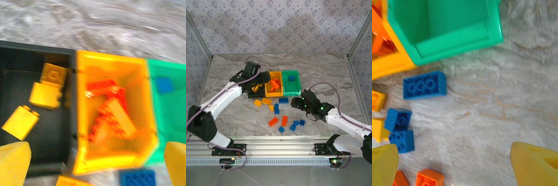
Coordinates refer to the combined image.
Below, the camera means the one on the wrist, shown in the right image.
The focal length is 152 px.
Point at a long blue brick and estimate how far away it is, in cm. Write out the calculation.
Position in the image: (424, 85)
Edge pixels: (423, 74), (425, 97)
Size in pixels = √((425 - 423)² + (97 - 74)²) = 23 px
Real size ≈ 3.4 cm
Depth = focal length × real size / size in pixels = 152 × 3.4 / 23 = 22.5 cm
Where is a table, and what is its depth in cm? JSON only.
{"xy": [514, 97], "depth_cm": 18.0}
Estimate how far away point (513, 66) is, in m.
0.184
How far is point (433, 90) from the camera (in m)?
0.208
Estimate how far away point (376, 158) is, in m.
0.071
